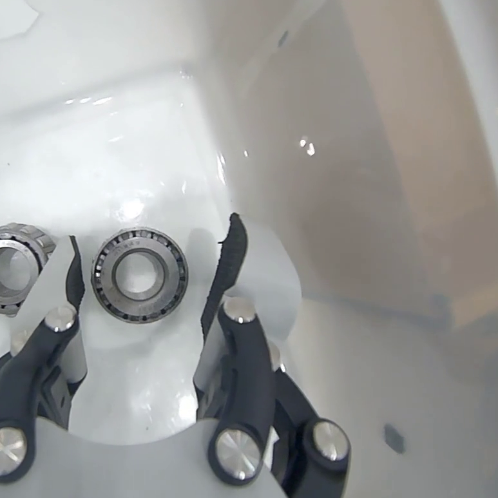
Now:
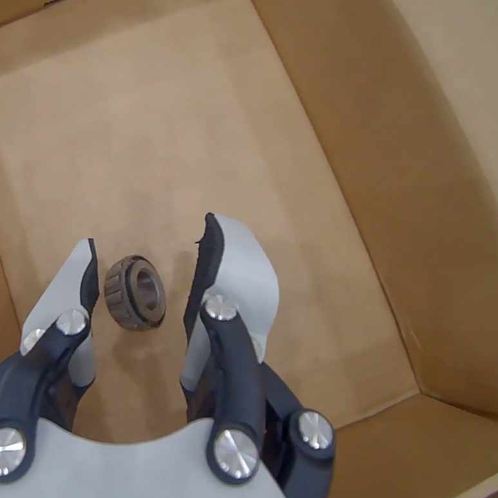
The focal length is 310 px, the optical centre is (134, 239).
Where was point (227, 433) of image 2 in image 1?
on the gripper
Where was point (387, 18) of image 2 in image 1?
out of view
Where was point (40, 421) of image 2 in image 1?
on the gripper
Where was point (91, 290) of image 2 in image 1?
on the gripper
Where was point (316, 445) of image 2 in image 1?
on the gripper
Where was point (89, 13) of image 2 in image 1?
out of view
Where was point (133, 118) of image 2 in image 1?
out of view
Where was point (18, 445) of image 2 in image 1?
on the gripper
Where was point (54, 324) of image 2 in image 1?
on the gripper
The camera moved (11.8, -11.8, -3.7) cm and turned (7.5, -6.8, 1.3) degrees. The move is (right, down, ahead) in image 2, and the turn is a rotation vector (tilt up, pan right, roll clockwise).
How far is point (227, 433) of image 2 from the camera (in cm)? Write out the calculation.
In image 1: it moves with the camera, so can't triangulate
Depth by eye ≈ 5.7 cm
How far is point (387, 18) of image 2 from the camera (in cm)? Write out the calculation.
In image 1: out of view, so can't triangulate
Depth by eye ≈ 11.7 cm
